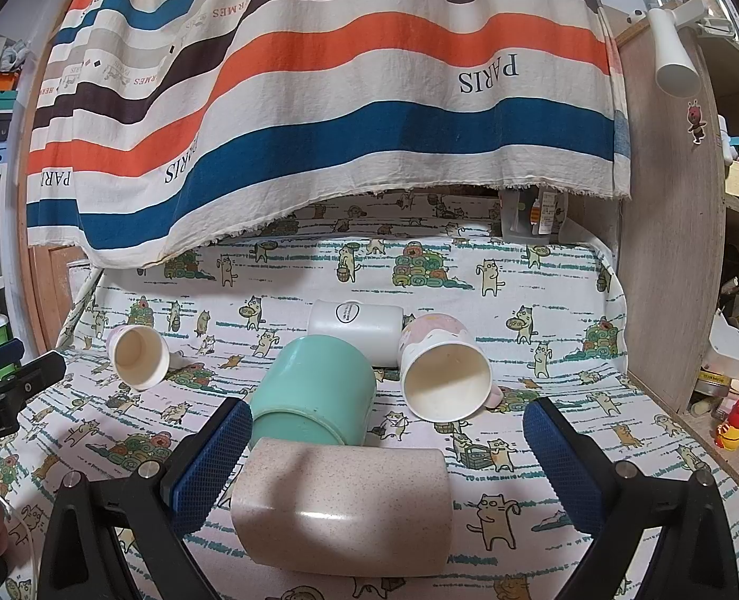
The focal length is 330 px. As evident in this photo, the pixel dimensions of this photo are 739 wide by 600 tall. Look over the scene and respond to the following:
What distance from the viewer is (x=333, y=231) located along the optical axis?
514 millimetres

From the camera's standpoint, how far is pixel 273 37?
30.1cm

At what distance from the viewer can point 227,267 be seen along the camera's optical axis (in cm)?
47.5

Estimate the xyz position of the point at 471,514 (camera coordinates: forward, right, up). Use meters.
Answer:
(0.177, 0.066, -0.145)

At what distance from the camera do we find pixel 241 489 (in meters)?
0.127

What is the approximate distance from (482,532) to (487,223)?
470 mm

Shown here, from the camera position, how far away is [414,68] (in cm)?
32.8

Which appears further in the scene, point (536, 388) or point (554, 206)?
point (554, 206)

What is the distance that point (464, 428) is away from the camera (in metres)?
0.276

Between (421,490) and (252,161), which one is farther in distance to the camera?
(252,161)

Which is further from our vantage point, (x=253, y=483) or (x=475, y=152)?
(x=475, y=152)

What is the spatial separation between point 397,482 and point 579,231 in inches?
18.86

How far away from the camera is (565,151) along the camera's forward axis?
318 mm

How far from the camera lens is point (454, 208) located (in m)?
0.559

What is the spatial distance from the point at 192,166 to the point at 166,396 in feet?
0.970

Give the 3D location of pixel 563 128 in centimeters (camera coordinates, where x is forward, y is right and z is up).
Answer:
(30.9, 23.6, 21.5)

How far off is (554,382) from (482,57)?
1.529ft
